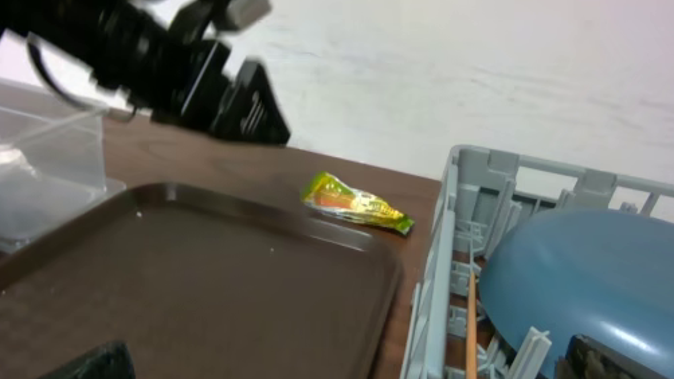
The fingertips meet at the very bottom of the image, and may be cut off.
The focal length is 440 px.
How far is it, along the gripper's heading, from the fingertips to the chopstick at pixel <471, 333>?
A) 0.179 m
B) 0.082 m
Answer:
A
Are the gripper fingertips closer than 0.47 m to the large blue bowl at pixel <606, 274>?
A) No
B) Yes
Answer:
B
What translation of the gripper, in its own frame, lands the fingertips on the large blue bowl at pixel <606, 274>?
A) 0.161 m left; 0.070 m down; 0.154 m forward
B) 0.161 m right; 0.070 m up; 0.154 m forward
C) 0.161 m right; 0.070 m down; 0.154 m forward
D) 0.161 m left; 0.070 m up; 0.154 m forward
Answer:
C
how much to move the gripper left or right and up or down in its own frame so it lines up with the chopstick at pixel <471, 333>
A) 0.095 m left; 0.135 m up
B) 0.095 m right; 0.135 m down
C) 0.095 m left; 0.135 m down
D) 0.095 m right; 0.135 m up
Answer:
B
